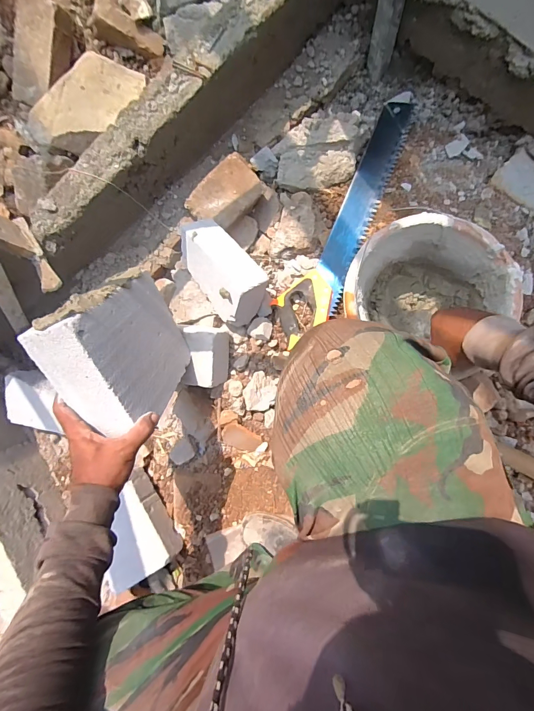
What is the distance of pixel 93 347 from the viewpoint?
440 mm

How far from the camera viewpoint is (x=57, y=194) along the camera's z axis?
0.672m

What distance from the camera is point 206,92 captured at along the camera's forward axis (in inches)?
25.75

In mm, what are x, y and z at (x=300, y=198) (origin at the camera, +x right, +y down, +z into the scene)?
(72, -334, 739)

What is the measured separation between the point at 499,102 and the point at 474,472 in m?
0.745

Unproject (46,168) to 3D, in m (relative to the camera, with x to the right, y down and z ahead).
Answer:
(-0.476, -0.403, 0.748)

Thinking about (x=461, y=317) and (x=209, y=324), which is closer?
(x=461, y=317)

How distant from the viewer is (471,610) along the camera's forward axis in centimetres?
20.1

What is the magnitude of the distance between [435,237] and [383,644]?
55.5 cm

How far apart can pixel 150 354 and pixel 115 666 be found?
388 millimetres

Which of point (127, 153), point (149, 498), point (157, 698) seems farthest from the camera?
point (149, 498)

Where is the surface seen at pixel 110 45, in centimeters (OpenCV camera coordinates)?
(-37.6, -74.3, 83.1)

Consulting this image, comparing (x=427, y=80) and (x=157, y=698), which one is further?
(x=427, y=80)

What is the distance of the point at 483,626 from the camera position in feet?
0.619

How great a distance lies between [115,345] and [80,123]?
611mm

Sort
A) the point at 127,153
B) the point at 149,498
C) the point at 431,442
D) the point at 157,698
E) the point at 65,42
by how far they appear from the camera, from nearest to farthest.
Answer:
the point at 431,442 → the point at 157,698 → the point at 127,153 → the point at 149,498 → the point at 65,42

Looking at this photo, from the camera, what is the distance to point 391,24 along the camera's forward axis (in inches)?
26.15

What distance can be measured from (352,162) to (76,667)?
2.921 ft

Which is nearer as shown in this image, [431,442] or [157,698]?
[431,442]

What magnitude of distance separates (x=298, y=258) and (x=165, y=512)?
0.622 m

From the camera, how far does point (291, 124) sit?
2.543 ft

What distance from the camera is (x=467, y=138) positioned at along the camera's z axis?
2.364 ft

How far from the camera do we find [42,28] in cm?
77.1
